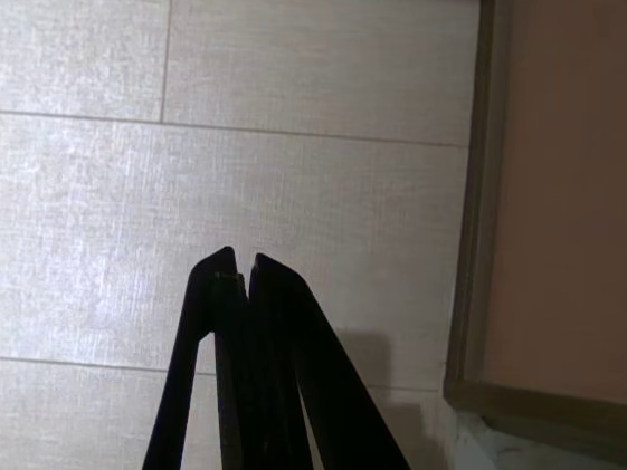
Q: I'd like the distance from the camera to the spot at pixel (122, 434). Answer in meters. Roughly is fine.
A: approximately 0.54 m
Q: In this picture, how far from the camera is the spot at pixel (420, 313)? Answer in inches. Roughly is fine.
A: approximately 23 in
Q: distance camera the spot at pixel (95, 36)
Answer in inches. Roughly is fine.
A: approximately 23 in
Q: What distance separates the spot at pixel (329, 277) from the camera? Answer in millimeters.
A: approximately 584 mm
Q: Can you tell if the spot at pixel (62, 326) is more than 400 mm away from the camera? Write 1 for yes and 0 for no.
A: 1
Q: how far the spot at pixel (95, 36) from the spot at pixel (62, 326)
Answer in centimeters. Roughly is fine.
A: approximately 23 cm
